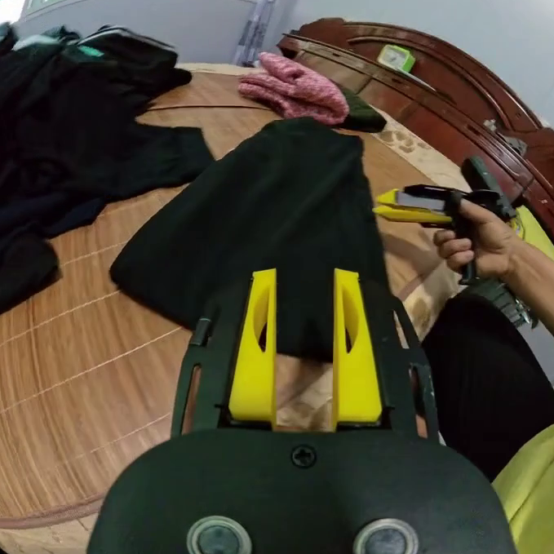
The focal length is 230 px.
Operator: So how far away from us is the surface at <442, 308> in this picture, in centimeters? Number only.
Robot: 44.4
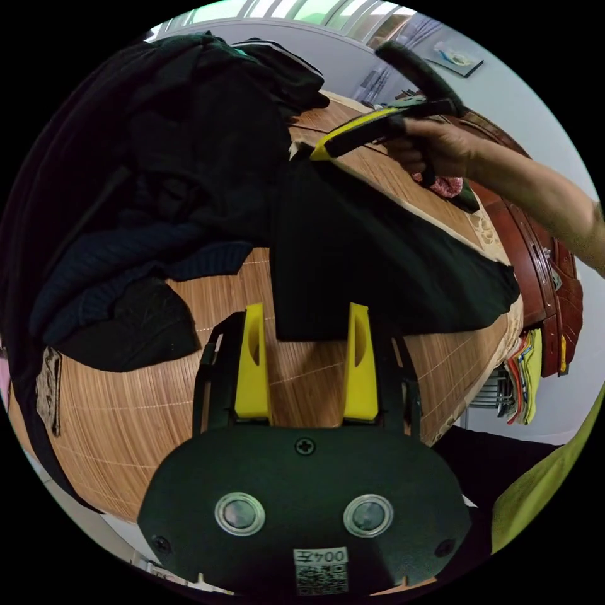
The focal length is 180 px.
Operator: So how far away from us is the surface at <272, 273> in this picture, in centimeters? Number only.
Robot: 24.6
